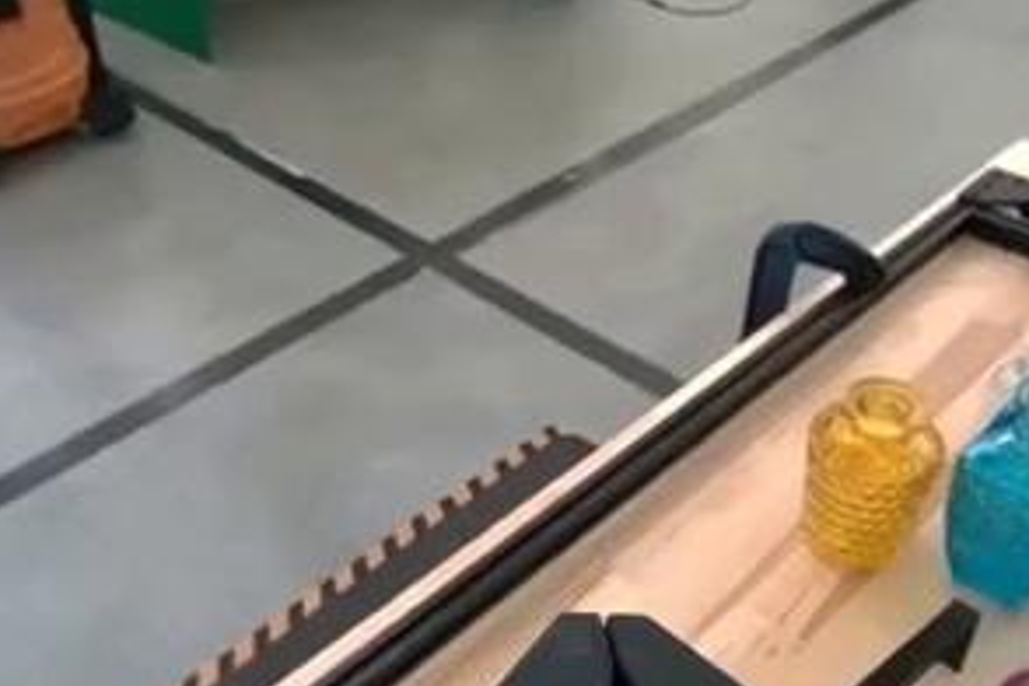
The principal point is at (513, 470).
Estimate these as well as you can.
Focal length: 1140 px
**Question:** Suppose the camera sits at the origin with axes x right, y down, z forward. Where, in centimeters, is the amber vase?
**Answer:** (19.1, -1.5, 59.7)

